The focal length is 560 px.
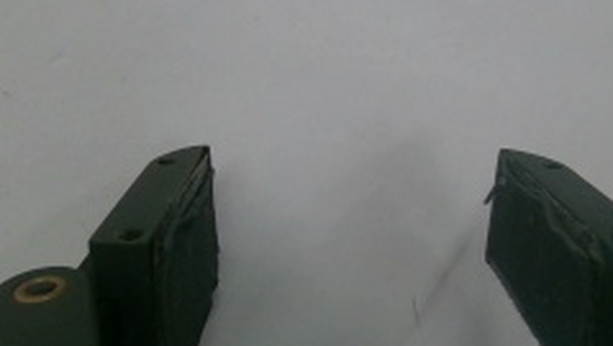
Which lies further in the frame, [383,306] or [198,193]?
[383,306]

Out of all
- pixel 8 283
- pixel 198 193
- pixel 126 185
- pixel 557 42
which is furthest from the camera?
pixel 557 42

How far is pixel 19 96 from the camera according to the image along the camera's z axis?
0.114m

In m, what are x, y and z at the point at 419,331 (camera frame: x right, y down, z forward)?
(0.023, 0.033, 0.112)

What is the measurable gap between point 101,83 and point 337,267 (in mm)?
62

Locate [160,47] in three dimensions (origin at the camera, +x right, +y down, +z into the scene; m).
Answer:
(-0.031, -0.027, 0.122)

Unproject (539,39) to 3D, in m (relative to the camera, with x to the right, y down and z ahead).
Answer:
(0.059, -0.033, 0.140)

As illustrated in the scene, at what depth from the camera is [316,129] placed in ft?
0.401

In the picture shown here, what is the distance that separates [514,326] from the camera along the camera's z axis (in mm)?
116

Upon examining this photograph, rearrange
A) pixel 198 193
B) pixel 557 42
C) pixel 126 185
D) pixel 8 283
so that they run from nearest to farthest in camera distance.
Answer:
pixel 8 283 < pixel 198 193 < pixel 126 185 < pixel 557 42

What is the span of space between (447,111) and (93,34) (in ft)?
0.262

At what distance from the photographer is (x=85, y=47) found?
0.392ft

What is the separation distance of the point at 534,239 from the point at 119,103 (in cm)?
8.4

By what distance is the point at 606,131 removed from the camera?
13.5cm

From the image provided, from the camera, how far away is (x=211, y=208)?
9.8 centimetres

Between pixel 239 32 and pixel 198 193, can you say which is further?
pixel 239 32

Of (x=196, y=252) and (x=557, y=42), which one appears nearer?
(x=196, y=252)

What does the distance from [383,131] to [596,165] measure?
0.174 feet

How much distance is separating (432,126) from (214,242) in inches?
2.22

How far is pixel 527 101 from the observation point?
0.134 meters

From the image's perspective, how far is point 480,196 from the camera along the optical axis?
0.406 ft

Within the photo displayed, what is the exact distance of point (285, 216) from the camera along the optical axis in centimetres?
11.5
